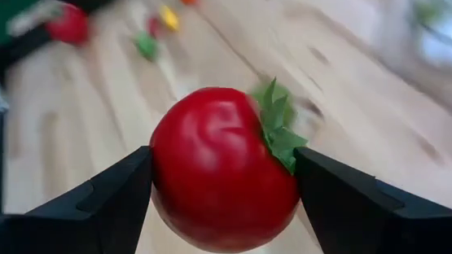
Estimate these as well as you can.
Query: I'm wondering whether the red tomato near (225,198) is less wide than 10 cm.
(A) No
(B) Yes
Result: (B)
Query: Please report the distance between the lens and the red tomato near (225,198).
(A) 4.7 cm
(B) 8.9 cm
Result: (B)
